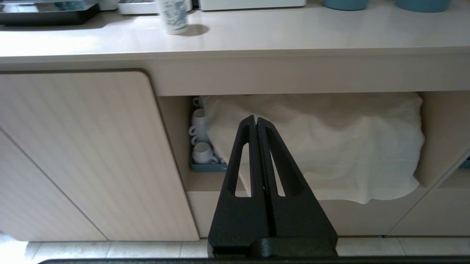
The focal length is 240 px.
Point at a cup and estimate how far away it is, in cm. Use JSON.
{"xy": [203, 153], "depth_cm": 83.1}
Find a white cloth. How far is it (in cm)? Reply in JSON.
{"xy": [351, 134], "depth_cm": 74.8}
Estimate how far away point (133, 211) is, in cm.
87.2
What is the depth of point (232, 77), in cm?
50.6
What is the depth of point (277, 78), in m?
0.507
